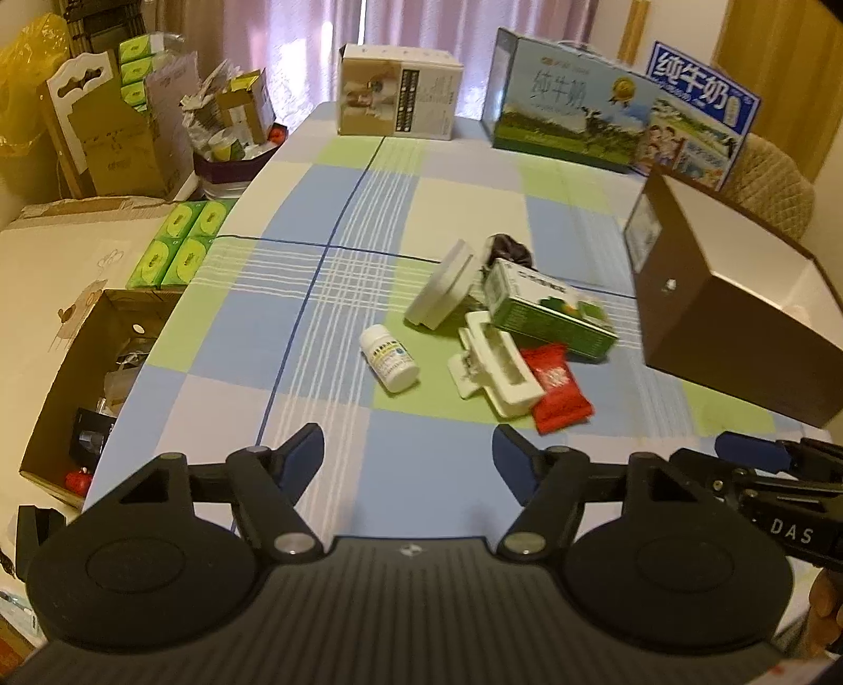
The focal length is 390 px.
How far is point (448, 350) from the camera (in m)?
0.320
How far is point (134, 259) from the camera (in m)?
0.730
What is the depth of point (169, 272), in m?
0.584
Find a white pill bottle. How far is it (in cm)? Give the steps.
Pixel: (393, 364)
Endpoints: (368, 328), (408, 387)
Size in pixels = √((408 - 368)² + (387 - 328)²) = 71 px
Actual size ≈ 5.3 cm
Distance = focal length · actual size / size in pixels = 390 · 5.3 / 71 = 29.1 cm
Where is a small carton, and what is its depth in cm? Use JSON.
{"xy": [525, 301], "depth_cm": 28.4}
